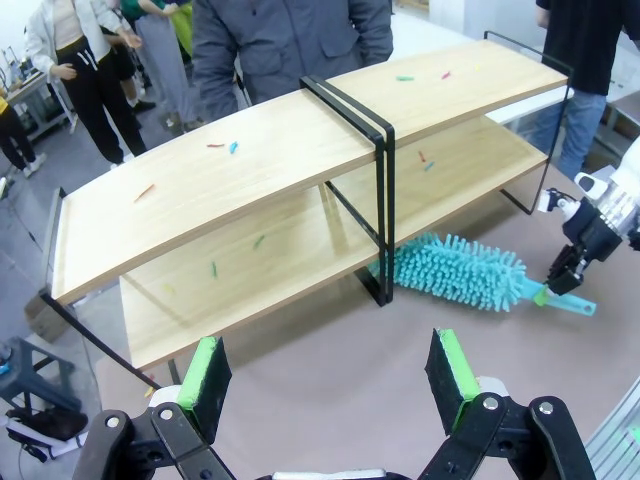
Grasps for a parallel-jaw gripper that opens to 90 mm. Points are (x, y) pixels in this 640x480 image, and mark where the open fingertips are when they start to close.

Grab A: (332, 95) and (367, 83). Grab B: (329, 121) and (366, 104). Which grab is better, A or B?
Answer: B

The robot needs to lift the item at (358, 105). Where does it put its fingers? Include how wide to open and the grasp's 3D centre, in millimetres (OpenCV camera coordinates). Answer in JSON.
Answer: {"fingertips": [[328, 127], [379, 108]], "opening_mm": 73, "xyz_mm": [43, -157, 427]}

